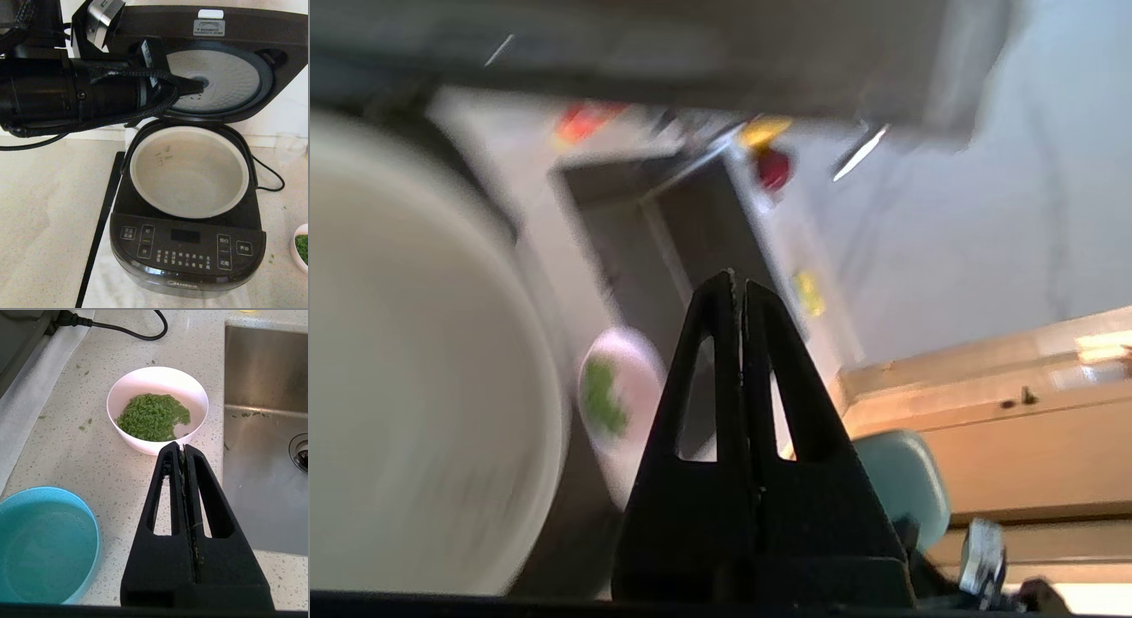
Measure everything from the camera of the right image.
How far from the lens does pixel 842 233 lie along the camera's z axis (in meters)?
1.172

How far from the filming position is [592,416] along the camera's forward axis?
568 millimetres

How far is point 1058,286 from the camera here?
1048 millimetres

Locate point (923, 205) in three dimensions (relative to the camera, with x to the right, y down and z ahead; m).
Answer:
(0.382, -0.196, 1.096)

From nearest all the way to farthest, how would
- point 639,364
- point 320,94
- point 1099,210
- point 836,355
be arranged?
1. point 320,94
2. point 639,364
3. point 1099,210
4. point 836,355

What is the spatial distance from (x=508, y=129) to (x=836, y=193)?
0.701 metres

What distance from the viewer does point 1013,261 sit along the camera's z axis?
1068 mm

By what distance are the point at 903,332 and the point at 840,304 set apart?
0.139m

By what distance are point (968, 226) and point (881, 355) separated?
1.018 ft

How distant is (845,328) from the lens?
4.029 feet

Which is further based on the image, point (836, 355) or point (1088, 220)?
point (836, 355)

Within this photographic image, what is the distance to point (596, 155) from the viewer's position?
2.694 ft

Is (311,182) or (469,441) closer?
(311,182)

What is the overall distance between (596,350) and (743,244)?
545 mm

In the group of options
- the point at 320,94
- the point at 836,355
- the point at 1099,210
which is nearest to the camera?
the point at 320,94

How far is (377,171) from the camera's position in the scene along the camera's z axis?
269 mm

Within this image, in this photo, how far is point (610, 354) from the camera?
2.034ft

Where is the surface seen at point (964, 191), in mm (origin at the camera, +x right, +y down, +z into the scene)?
(444, -216, 1061)

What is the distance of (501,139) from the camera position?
2.066 ft

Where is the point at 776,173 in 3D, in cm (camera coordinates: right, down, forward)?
(10.7, -26.2, 110.3)

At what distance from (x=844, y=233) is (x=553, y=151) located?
664mm

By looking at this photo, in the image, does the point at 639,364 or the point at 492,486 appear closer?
the point at 492,486

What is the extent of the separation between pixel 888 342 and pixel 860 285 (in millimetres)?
137
